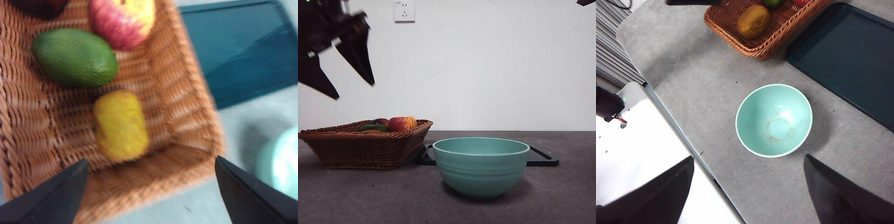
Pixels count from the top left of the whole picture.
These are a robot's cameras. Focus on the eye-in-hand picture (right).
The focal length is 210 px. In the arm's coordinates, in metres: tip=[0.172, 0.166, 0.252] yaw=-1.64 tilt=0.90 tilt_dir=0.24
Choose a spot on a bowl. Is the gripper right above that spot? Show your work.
Bowl: at (775, 120)
Where the gripper would land: (801, 198)
Gap right in the image: about -0.032 m
Gap up in the image: about 0.129 m
Image right, in the arm's axes = (cos(yaw), sin(yaw)) = (cos(-1.64), sin(-1.64)) = (-0.069, -0.998)
Image up, in the arm's axes = (-sin(yaw), cos(yaw)) = (0.998, -0.069)
Move = gap right * image right + gap up * image up = -0.032 * (-0.069, -0.998) + 0.129 * (0.998, -0.069) = (0.131, 0.023) m
Goal = tip + move = (0.172, 0.166) + (0.131, 0.023) = (0.303, 0.189) m
Length of the move = sqrt(0.131^2 + 0.023^2) = 0.133 m
Lined up (within 0.02 m)? 0.133 >= 0.02, so no
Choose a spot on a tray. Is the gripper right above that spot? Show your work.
Tray: at (847, 56)
Where the gripper would land: (801, 198)
Gap right in the image: about 0.105 m
Gap up in the image: about 0.231 m
Image right, in the arm's axes = (cos(yaw), sin(yaw)) = (cos(-1.64), sin(-1.64)) = (-0.069, -0.998)
Image up, in the arm's axes = (-sin(yaw), cos(yaw)) = (0.998, -0.069)
Move = gap right * image right + gap up * image up = 0.105 * (-0.069, -0.998) + 0.231 * (0.998, -0.069) = (0.223, -0.121) m
Goal = tip + move = (0.172, 0.166) + (0.223, -0.121) = (0.395, 0.045) m
Length of the move = sqrt(0.223^2 + (-0.121)^2) = 0.254 m
Lined up (within 0.02 m)? 0.254 >= 0.02, so no
